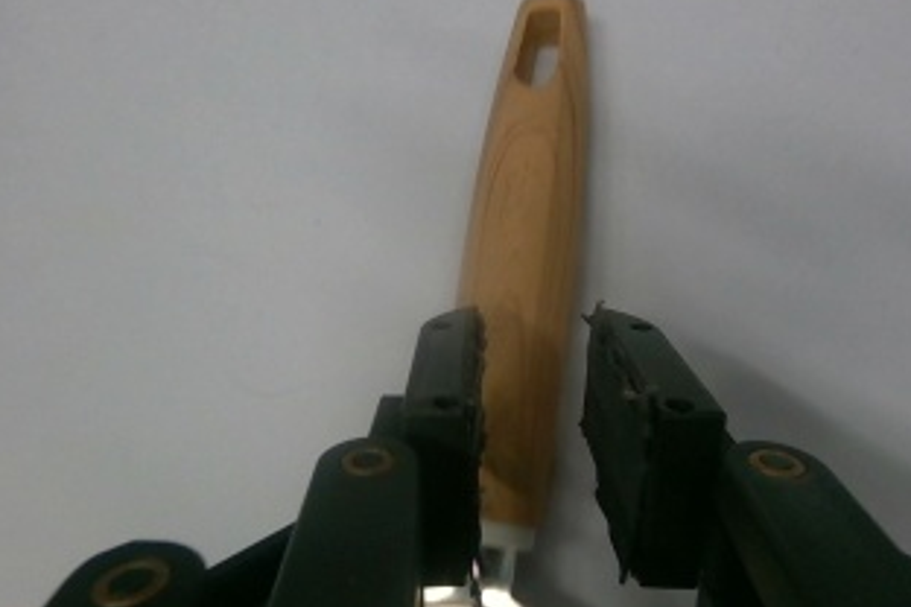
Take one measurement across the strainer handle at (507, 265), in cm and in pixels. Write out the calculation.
Real size ≈ 2.6 cm
Opposite edges: (464, 262), (580, 271)
Size in the image = √((580 − 464)² + (271 − 262)²) = 116 px
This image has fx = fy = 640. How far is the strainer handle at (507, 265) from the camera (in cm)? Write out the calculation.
Depth = focal length × real size / size in the image = 640 × 2.6 / 116 = 14.3 cm
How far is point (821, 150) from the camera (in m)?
0.134
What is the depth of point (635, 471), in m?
0.079
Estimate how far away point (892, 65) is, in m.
0.136
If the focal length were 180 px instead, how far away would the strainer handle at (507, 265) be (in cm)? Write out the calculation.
Depth = focal length × real size / size in the image = 180 × 2.6 / 116 = 4.0 cm
